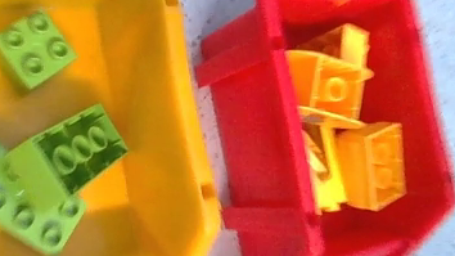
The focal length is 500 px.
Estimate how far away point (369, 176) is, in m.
0.30
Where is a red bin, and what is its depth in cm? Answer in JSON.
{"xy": [269, 162], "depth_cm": 27.0}
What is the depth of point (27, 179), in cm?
22.7
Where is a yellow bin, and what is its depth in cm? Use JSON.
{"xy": [140, 22], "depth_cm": 24.3}
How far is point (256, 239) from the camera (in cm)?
29.3
